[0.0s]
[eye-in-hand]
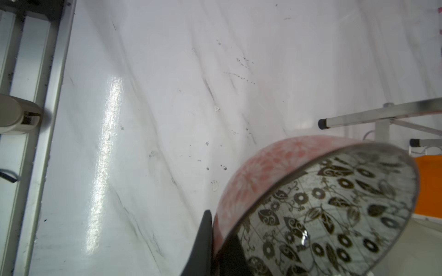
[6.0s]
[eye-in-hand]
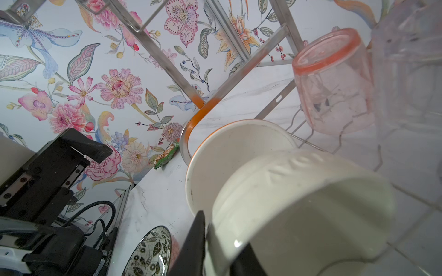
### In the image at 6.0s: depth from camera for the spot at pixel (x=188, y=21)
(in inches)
23.6 in

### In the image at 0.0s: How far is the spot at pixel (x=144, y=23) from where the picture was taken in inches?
7.6 in

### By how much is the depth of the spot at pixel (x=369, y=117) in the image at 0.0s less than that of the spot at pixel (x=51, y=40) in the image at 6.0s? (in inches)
12.2 in

